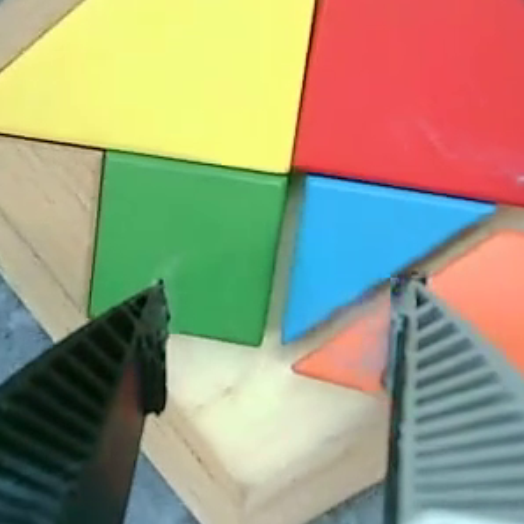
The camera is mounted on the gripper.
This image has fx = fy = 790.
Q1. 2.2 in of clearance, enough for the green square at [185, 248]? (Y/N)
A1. Y.

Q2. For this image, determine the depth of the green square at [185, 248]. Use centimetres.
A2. 15.3

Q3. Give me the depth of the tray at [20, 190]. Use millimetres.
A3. 157

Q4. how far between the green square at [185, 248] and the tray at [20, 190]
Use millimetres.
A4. 35

